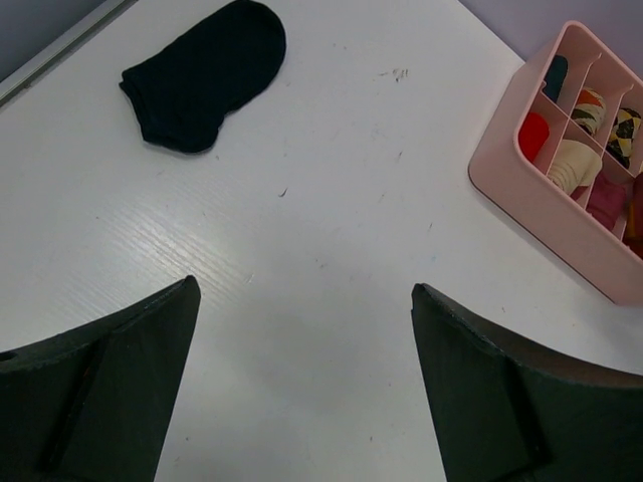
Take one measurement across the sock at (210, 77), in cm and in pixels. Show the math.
Actual size ≈ 8.2 cm
Opposite edges: (183, 35), (231, 109)
Size in pixels = √((231 − 183)² + (109 − 35)²) = 88 px
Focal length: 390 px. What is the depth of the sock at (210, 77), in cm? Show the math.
Depth = focal length × actual size ÷ size in pixels = 390 × 8.2 ÷ 88 = 36.3 cm
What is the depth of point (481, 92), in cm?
50.3
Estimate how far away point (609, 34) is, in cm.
48.4
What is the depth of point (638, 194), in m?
0.456
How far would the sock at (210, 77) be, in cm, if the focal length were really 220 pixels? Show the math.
Depth = focal length × actual size ÷ size in pixels = 220 × 8.2 ÷ 88 = 20.5 cm
